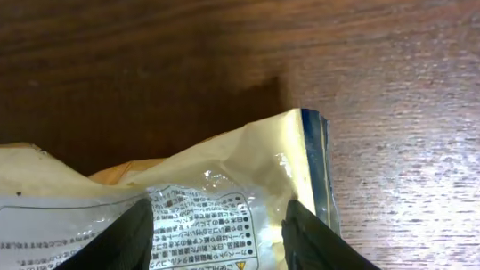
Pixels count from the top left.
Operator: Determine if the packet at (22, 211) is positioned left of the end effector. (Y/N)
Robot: Y
